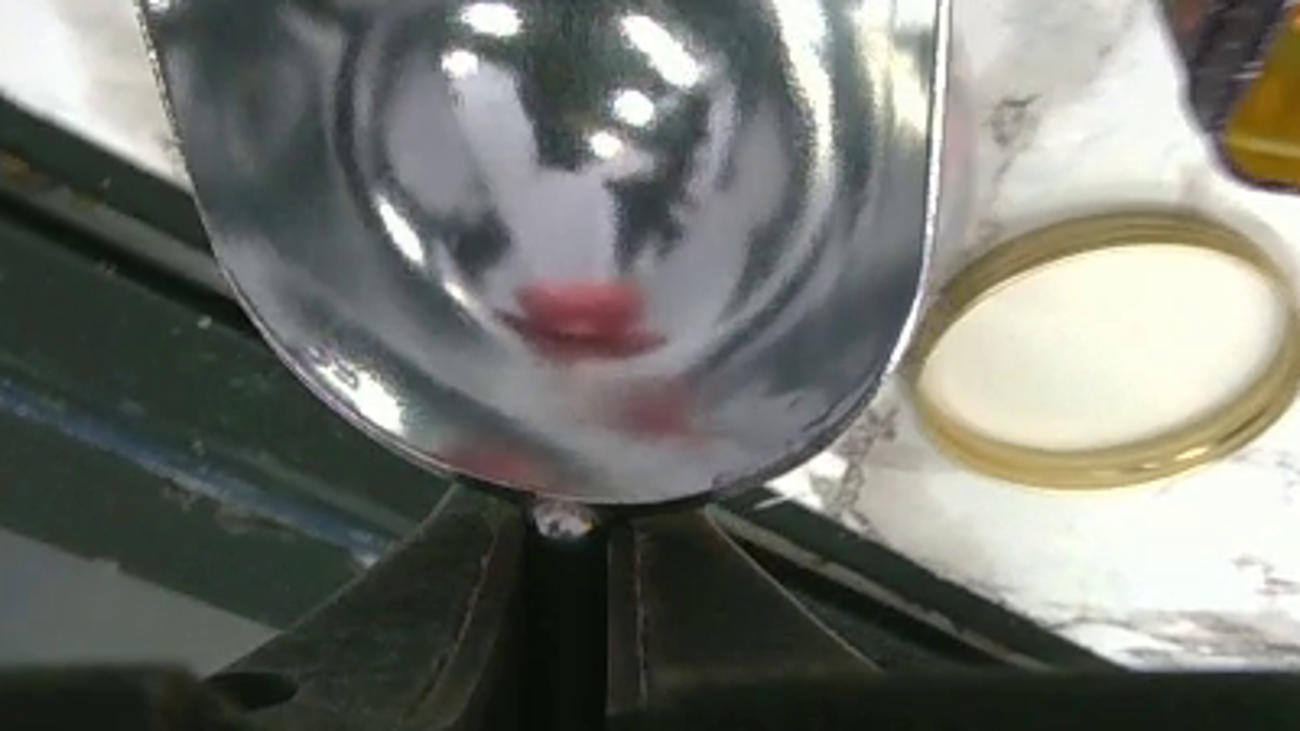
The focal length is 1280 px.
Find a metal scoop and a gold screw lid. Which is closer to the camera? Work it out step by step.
Metal scoop: pixel (557, 173), depth ≈ 9.4 cm
Gold screw lid: pixel (1122, 349), depth ≈ 29.2 cm
Comparison: 9.4 < 29.2
Closer: metal scoop
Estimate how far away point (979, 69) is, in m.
0.238
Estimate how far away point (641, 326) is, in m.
0.098
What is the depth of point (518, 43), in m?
0.091
